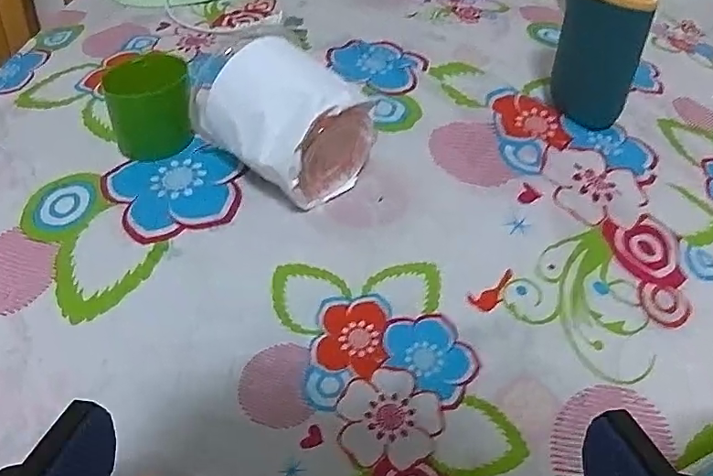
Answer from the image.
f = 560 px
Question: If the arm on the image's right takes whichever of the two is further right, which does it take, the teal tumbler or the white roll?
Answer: the teal tumbler

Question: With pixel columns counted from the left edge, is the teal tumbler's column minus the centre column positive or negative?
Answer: positive

